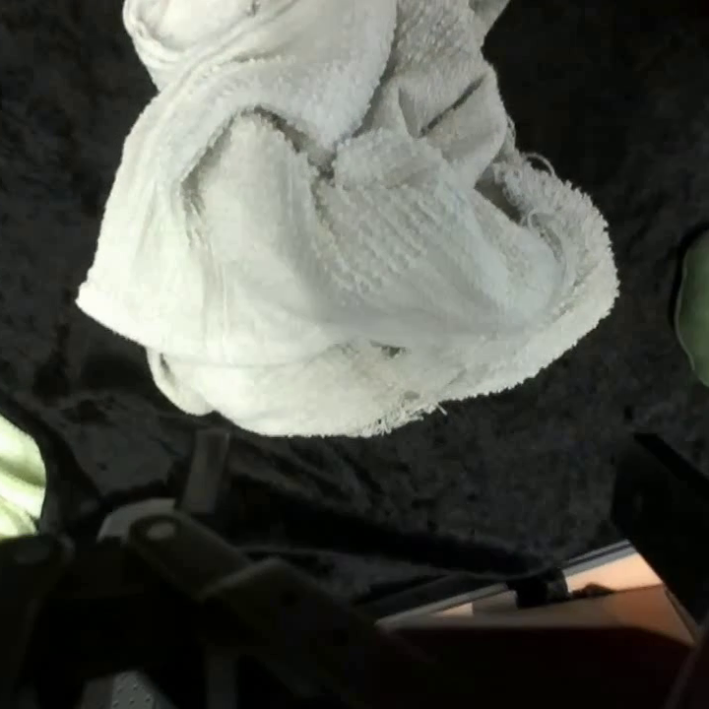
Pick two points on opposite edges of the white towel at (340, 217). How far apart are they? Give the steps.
Real size ≈ 17.5 cm
Opposite edges: (104, 217), (601, 217)
Apparent size = 601 - 104 = 497 px
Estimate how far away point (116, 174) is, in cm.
28.0
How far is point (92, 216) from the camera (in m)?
0.287
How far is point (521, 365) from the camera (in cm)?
25.7
